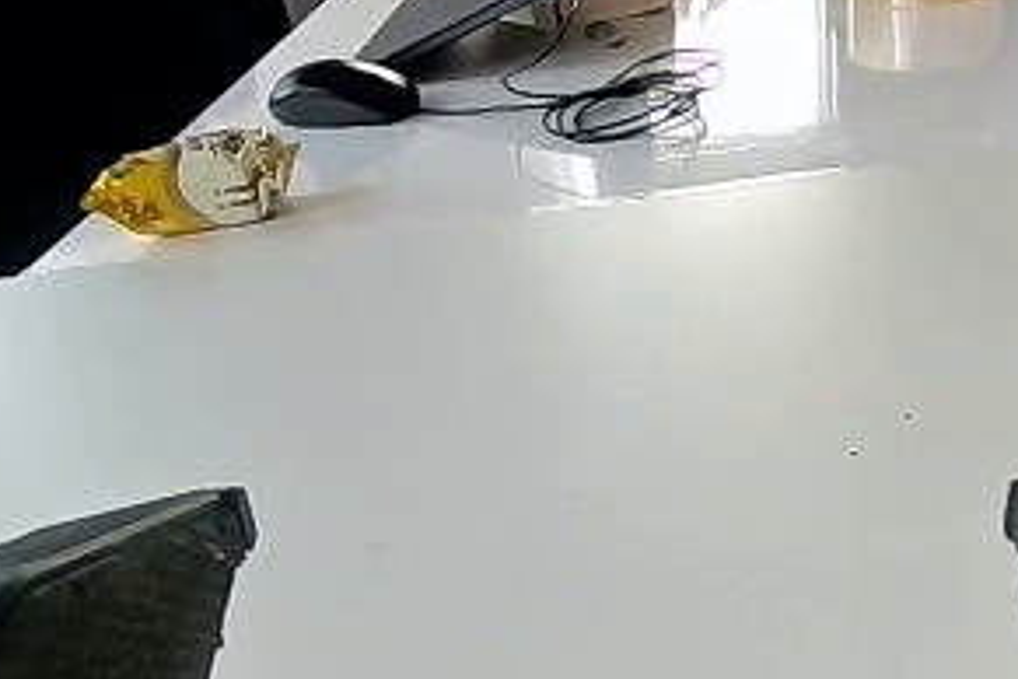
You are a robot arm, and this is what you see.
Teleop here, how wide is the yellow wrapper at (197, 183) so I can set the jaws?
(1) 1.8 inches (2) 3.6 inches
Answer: (1)
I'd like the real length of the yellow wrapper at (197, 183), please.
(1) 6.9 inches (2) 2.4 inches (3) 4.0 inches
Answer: (3)
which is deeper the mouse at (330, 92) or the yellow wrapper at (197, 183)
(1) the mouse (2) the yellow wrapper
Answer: (1)
